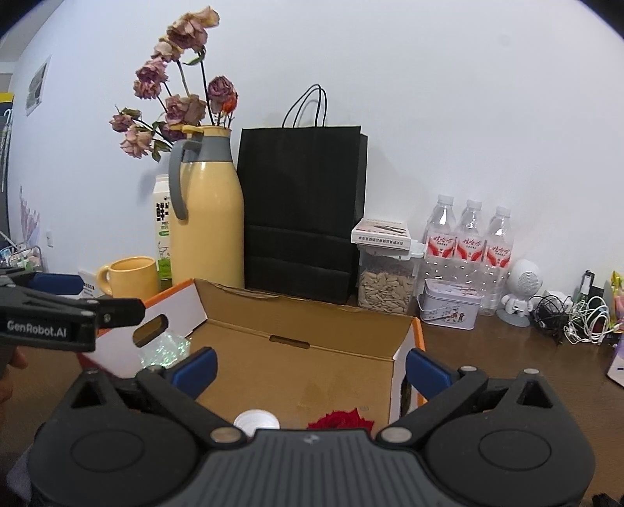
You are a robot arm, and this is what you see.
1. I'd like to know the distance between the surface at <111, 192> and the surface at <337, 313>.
951mm
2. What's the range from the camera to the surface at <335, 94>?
532mm
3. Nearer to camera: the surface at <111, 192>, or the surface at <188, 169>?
the surface at <188, 169>
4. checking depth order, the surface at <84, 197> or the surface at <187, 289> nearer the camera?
the surface at <187, 289>
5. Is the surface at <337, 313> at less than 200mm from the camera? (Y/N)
N
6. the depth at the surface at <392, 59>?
467mm
